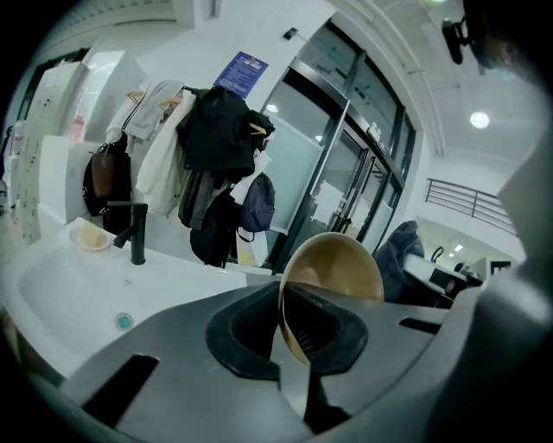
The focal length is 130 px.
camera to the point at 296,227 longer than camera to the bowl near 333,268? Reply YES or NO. YES
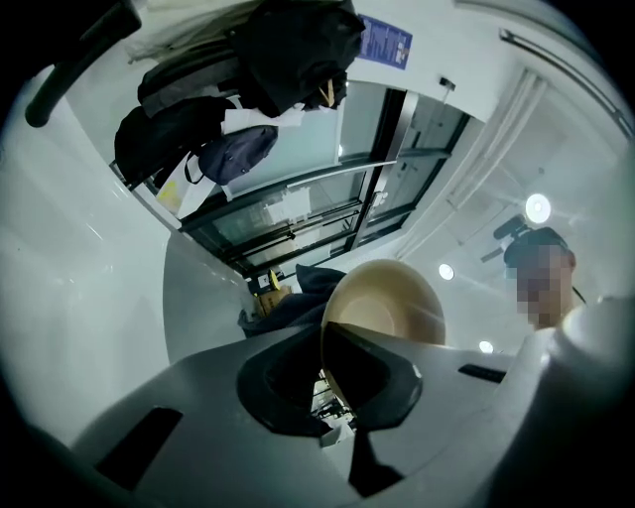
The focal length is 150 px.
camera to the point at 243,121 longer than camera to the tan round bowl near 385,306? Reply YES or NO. YES
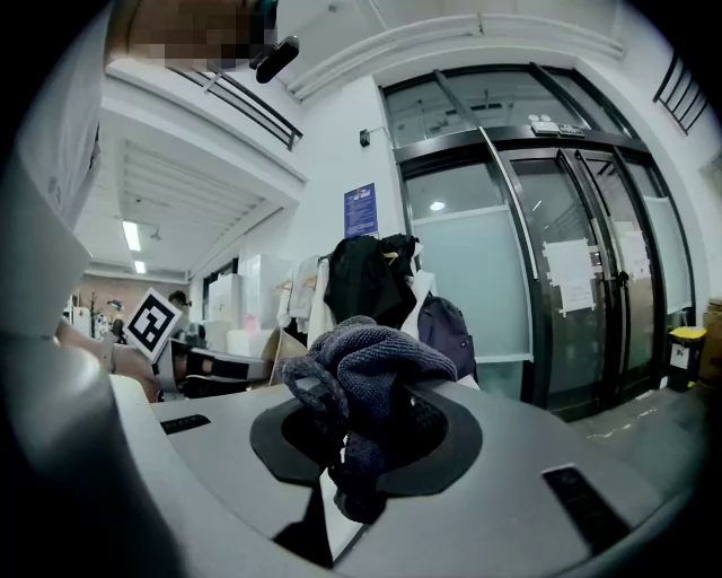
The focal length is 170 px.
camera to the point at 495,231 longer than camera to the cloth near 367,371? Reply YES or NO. YES
